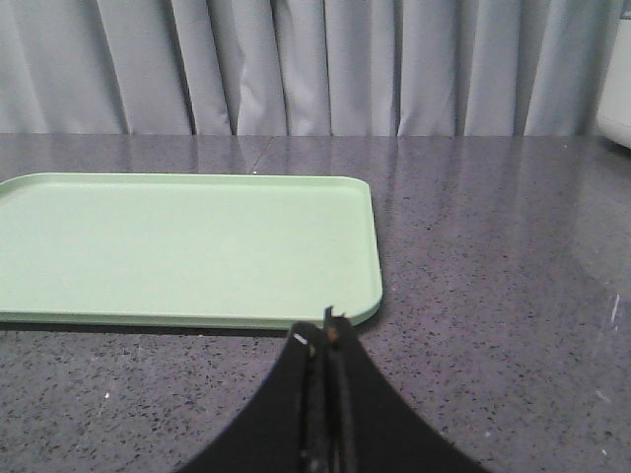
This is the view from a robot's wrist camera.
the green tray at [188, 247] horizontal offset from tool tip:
10.3 cm left
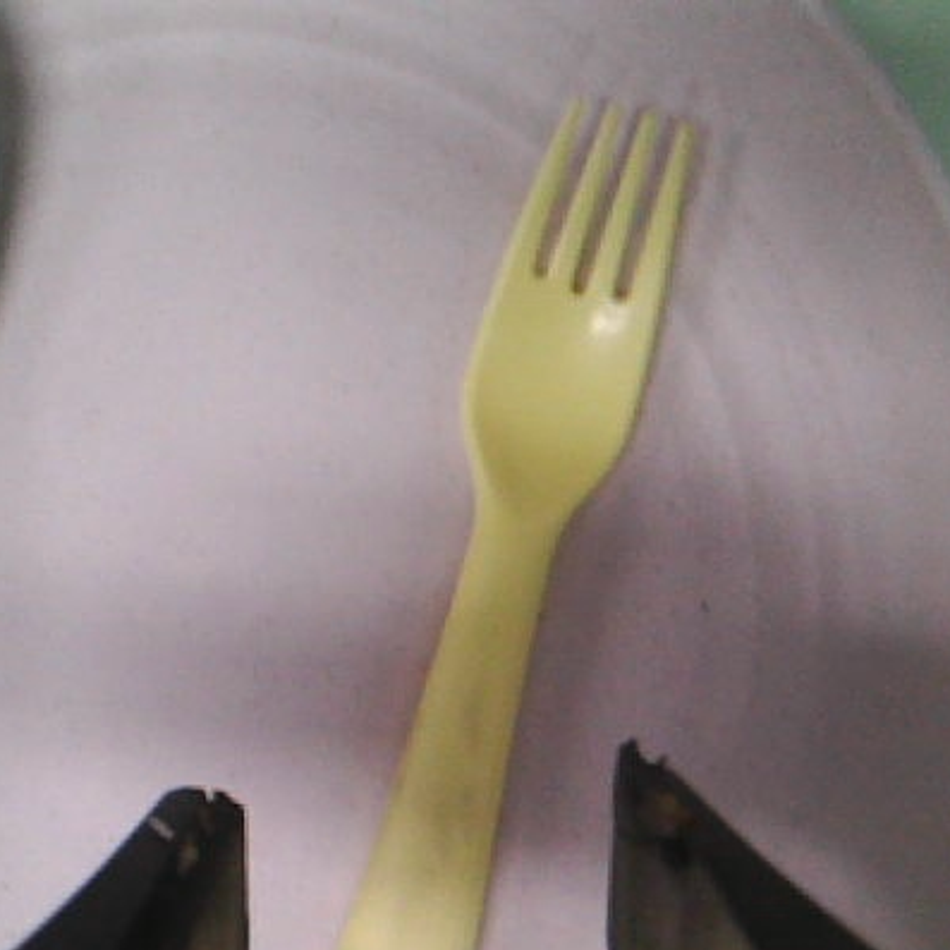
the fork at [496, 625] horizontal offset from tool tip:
1.1 cm right
